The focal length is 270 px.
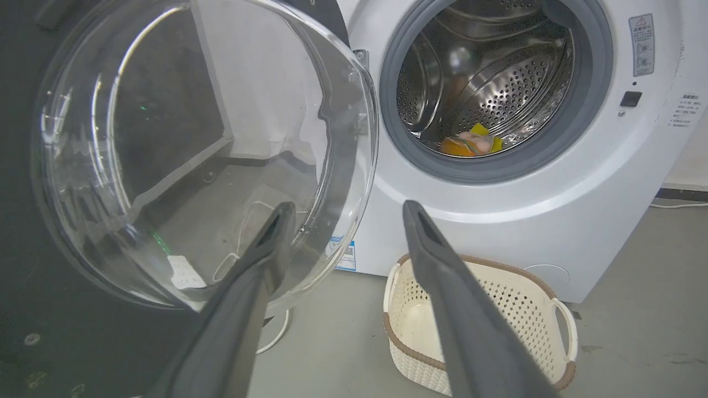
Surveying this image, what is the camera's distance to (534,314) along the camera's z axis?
52.3cm

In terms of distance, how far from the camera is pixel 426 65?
762mm

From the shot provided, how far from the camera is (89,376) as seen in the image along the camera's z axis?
0.190 meters

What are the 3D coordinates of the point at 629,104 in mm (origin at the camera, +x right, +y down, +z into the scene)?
(412, -132, 386)

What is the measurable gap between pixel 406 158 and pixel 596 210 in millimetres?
348

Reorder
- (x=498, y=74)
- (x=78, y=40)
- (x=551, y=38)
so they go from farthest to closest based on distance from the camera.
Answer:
1. (x=498, y=74)
2. (x=551, y=38)
3. (x=78, y=40)

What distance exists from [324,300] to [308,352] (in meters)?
0.128

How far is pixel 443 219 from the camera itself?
0.555 meters

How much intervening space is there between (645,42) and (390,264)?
1.932ft

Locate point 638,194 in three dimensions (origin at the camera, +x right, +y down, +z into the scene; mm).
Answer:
(479, 3, 436)

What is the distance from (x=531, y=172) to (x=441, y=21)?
0.451 metres

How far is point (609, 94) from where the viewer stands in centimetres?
38.9

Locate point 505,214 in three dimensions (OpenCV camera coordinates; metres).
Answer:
(0.296, 0.044, 0.528)

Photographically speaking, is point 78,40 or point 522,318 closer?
point 78,40

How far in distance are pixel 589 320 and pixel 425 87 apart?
0.717 metres

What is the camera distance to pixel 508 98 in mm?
746

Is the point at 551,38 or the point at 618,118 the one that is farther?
the point at 551,38

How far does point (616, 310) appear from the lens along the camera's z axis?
613mm

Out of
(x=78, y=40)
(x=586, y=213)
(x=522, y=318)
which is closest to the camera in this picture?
(x=78, y=40)

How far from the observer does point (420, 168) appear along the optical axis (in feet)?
1.731

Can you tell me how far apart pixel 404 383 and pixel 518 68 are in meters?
0.799

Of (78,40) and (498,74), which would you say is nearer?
(78,40)

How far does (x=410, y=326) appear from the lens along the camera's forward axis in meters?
0.608
